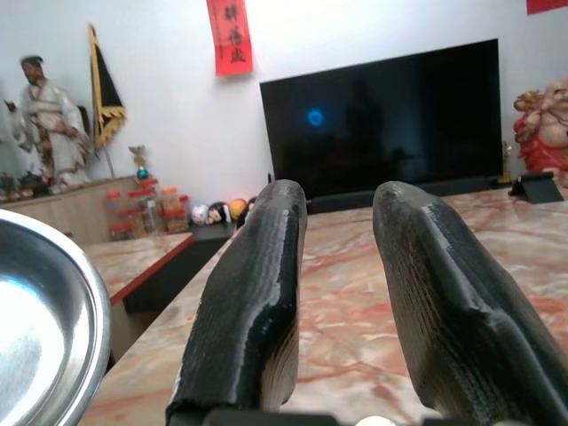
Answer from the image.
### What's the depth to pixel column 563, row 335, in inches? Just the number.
13.9

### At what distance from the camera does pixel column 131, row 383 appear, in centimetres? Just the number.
40.7

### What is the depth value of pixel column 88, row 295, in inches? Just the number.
8.5

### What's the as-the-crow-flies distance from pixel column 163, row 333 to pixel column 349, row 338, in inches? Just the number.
9.9

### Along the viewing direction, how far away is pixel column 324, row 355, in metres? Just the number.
0.395

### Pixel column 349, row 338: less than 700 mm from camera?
yes

